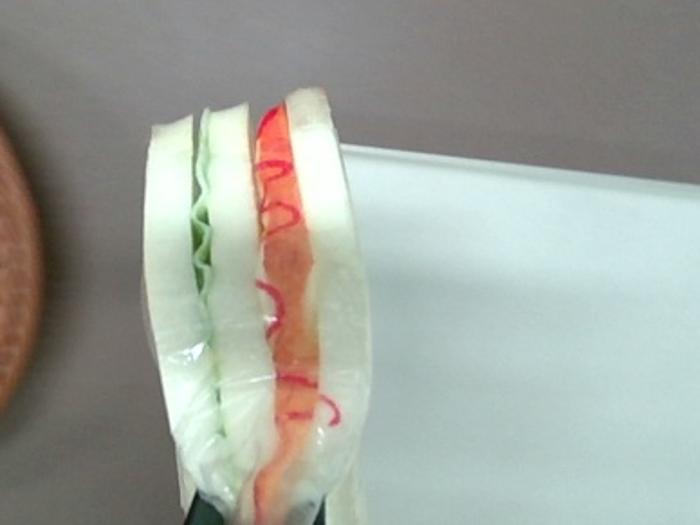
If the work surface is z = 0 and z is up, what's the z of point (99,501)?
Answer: approx. 0.0cm
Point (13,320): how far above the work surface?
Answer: approx. 5.4cm
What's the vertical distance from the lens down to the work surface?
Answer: approx. 42.4cm
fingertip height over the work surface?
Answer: approx. 27.3cm
